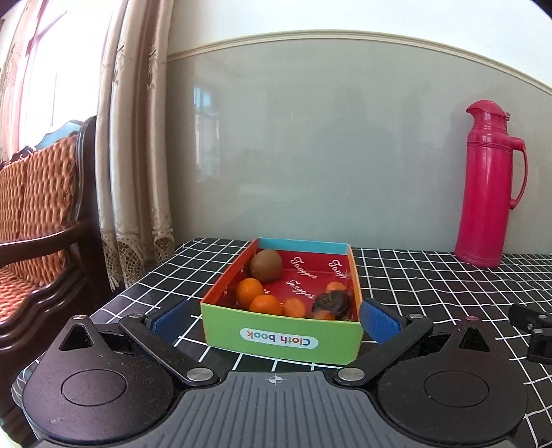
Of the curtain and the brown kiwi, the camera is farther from the curtain.
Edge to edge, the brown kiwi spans 5.6 centimetres.
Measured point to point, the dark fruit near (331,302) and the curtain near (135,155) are 58.9 centimetres apart.
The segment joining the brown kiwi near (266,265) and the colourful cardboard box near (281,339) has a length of 18.1 centimetres.
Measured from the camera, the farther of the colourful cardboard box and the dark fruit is the dark fruit.
